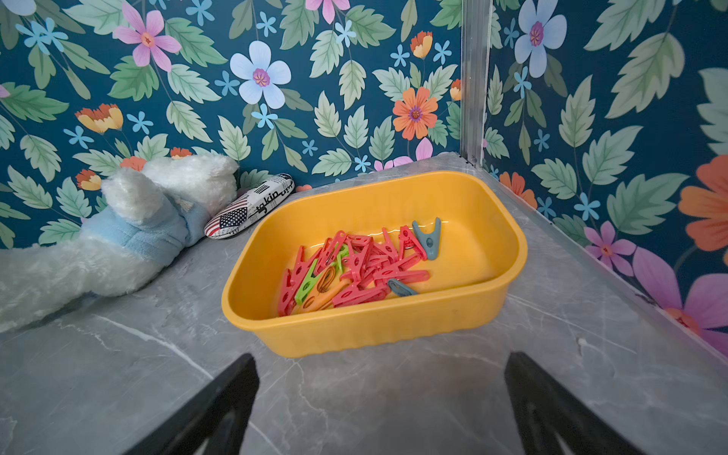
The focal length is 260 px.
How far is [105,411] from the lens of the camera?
0.711ft

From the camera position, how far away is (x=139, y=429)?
20.0 centimetres

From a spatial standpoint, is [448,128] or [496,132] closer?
[496,132]

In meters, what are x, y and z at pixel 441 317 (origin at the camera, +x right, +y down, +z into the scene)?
(0.052, 0.067, 0.192)

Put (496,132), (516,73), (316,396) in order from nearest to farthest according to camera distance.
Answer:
(316,396)
(516,73)
(496,132)

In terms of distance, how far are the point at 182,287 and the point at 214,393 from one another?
1.035 ft

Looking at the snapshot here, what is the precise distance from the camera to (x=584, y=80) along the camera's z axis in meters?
0.276

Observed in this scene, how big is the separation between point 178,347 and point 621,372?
1.236 ft

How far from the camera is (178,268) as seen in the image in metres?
0.357

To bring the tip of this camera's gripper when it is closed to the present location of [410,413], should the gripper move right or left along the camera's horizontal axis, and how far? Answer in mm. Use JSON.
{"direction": "right", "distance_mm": 26}

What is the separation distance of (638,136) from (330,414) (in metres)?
0.352

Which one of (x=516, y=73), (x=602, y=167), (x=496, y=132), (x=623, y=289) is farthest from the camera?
(x=496, y=132)

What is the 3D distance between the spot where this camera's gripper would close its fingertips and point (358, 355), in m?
0.137

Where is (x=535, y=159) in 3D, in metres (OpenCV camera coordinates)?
(0.235, -0.085, 0.369)

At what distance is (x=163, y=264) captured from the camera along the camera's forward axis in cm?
34.1

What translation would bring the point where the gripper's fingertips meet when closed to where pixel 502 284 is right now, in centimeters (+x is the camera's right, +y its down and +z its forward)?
(8.6, -1.2, 7.6)

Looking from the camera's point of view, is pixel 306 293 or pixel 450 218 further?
pixel 450 218

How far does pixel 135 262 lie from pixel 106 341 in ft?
0.267

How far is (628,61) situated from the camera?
0.232 metres

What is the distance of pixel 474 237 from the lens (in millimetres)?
285

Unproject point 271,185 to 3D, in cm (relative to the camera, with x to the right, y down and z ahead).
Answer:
(-17.2, -5.9, 43.4)

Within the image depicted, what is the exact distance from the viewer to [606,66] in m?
0.252

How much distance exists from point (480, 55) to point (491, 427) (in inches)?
18.08

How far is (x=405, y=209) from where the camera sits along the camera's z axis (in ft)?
1.056

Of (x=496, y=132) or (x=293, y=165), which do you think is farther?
(x=293, y=165)

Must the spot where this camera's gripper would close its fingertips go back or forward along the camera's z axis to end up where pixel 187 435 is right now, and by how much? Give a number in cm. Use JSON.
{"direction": "back", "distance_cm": 2.7}

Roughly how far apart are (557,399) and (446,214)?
0.258m
